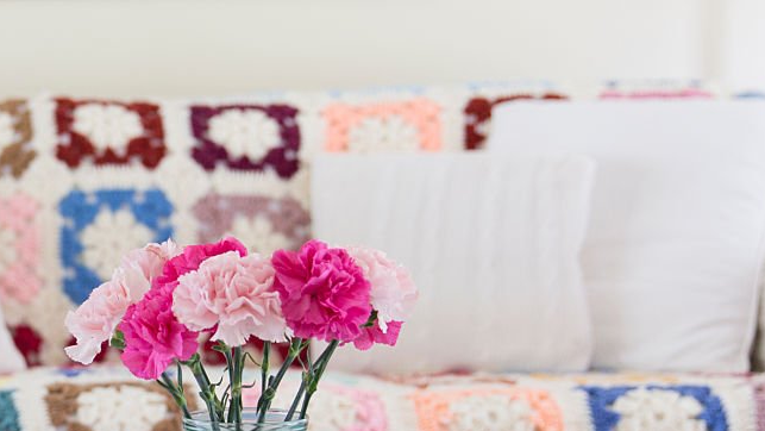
the textured white cushion at [666, 222] vs the bouquet of flowers, which is further away Answer: The textured white cushion.
